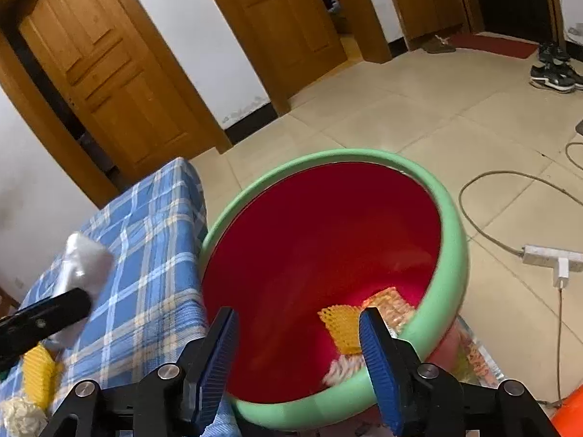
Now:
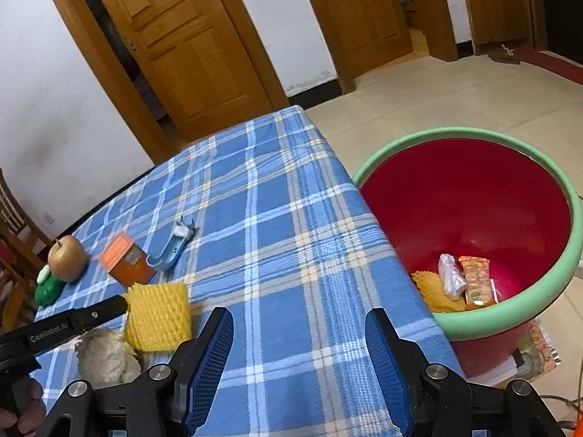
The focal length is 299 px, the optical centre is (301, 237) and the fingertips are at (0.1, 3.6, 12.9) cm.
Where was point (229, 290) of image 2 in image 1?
[92, 370]
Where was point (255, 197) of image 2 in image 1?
[120, 273]
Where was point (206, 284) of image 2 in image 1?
[81, 364]
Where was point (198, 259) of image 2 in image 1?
[80, 339]
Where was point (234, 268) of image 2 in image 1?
[98, 349]
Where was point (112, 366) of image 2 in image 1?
[29, 423]
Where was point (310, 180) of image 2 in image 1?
[158, 251]
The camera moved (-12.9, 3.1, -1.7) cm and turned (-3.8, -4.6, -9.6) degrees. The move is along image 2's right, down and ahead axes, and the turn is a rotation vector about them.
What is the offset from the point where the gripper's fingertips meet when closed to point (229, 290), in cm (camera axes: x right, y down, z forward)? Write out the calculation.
Match in image 1: (92, 370)
Lens distortion: too large to triangulate
Estimated depth ≈ 24.0 cm
Right of the camera ≈ -6.0 cm
Down from the camera ≈ 4.4 cm
Offset = (right, down, depth) - fingertips = (-6.0, 4.4, 24.0) - (0.1, 3.6, 12.9) = (-6.1, 0.8, 11.1) cm
If I closed now, would that point be between the fingertips? no
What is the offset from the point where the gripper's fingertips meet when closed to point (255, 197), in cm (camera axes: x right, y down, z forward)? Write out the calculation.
Match in image 1: (120, 273)
Lens distortion: too large to triangulate
Estimated depth ≈ 31.6 cm
Right of the camera = (x - centre x) · depth / focal length = (255 - 301) · 31.6 / 299 = -4.9 cm
Down from the camera = (y - centre y) · depth / focal length = (197 - 237) · 31.6 / 299 = -4.2 cm
Offset = (right, down, depth) - fingertips = (-4.9, -4.2, 31.6) - (0.1, 3.6, 12.9) = (-5.0, -7.8, 18.7) cm
If I closed now, would that point be between the fingertips? no
